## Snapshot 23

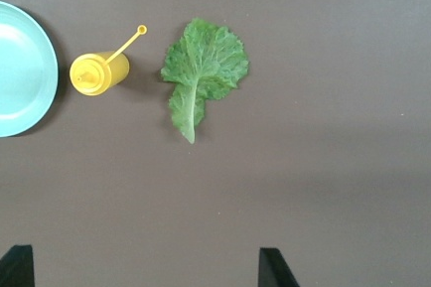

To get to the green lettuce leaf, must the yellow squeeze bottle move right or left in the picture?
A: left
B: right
B
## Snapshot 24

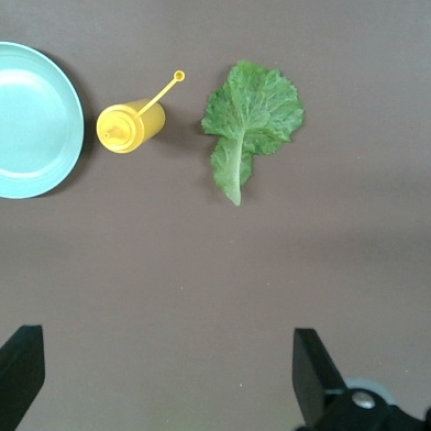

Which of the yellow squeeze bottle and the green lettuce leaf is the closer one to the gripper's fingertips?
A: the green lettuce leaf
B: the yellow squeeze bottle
B
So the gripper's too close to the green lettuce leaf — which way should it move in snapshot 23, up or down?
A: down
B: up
A
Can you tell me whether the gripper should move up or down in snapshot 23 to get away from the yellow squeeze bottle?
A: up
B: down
B
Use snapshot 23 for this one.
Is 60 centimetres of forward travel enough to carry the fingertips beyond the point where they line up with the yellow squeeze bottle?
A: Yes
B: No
A
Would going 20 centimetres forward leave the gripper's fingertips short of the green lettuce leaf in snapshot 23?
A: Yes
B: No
A
